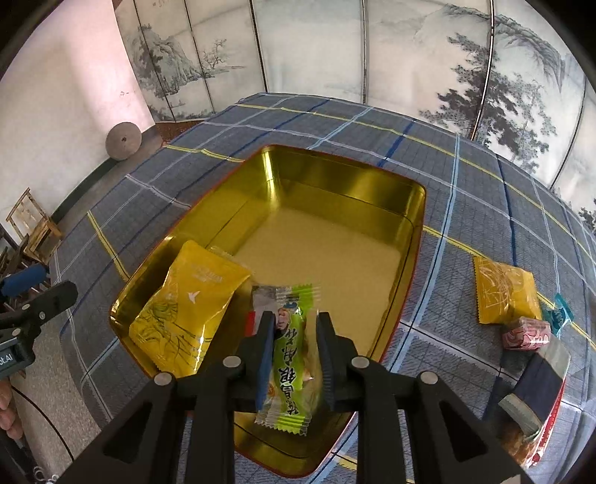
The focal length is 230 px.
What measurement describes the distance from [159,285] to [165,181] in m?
0.221

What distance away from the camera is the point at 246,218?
232 mm

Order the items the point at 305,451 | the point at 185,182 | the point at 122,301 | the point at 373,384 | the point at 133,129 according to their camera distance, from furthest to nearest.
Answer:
the point at 133,129, the point at 185,182, the point at 122,301, the point at 305,451, the point at 373,384

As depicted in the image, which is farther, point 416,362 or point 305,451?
point 416,362

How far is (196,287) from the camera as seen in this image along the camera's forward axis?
0.142 m

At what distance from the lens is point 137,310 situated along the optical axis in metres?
0.149

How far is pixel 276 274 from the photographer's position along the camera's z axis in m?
0.193

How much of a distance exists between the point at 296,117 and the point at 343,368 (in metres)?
0.448

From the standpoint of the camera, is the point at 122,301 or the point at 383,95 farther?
the point at 383,95

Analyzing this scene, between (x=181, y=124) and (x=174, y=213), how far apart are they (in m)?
1.761

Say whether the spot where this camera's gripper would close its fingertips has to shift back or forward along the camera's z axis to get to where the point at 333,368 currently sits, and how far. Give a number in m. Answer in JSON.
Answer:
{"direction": "back", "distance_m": 0.056}

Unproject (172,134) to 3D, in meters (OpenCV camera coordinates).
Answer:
(-1.076, -1.093, 1.614)

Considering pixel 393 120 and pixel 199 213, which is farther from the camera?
pixel 393 120

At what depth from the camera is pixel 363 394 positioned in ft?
0.207

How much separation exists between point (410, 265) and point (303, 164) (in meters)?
0.152

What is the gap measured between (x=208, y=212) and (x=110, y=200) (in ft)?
0.940

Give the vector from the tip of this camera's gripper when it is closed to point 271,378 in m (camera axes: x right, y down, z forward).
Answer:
(-0.012, 0.022, -0.030)

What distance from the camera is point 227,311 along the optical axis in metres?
0.174

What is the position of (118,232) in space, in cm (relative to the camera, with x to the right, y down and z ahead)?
(-24.7, -3.5, 25.2)

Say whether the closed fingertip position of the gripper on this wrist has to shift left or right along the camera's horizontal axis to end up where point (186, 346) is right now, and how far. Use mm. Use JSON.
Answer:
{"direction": "left", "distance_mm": 70}

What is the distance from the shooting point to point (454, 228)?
0.204 metres

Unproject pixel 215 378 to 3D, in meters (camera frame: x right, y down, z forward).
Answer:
(-0.027, 0.042, 0.069)

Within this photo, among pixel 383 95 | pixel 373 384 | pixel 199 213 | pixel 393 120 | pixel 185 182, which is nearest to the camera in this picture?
pixel 373 384

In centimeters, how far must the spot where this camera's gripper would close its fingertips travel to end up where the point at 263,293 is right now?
3.4

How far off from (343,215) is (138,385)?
25.2cm

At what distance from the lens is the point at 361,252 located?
19.7 centimetres

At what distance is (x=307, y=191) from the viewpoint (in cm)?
24.7
